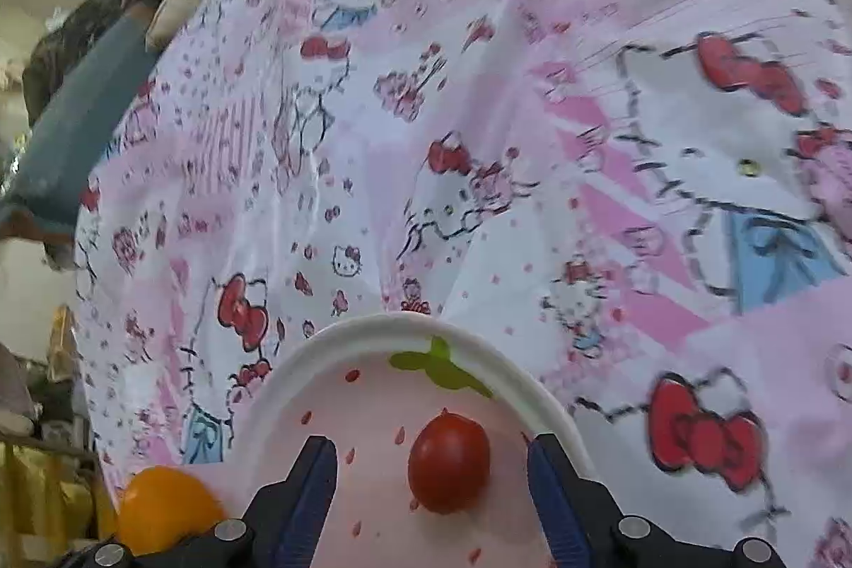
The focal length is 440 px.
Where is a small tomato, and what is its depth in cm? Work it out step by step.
Location: (450, 464)
Edge pixels: (408, 460), (490, 464)
Apparent span = √((490 - 408)² + (464 - 460)²) = 82 px
Actual span ≈ 3.1 cm
Depth = focal length · actual span / apparent span = 440 · 3.1 / 82 = 16.6 cm
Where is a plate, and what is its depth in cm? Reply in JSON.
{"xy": [336, 360], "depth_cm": 20.3}
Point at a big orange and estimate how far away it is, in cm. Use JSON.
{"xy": [167, 517], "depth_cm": 14.7}
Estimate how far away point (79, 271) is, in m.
0.340
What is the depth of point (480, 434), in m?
0.160
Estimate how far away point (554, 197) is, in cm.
17.3
